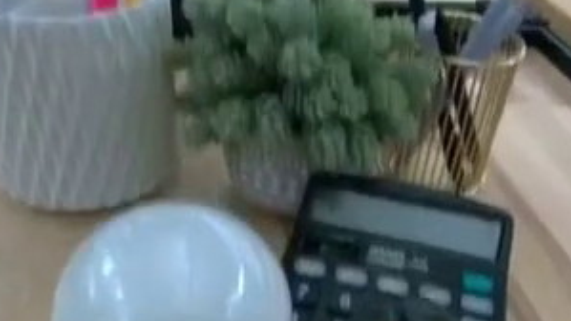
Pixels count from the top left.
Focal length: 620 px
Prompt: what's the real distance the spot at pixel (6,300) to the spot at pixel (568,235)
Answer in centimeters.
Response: I'd say 33.2 cm.

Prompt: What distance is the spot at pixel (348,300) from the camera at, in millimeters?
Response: Maybe 300 mm.

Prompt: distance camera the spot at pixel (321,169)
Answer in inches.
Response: Maybe 13.6 in.

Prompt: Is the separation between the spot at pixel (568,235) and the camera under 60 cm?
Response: Yes

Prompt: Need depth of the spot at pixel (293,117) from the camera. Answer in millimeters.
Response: The camera is 324 mm from the spot at pixel (293,117).

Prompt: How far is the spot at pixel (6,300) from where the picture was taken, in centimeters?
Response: I'd say 32.1 cm.

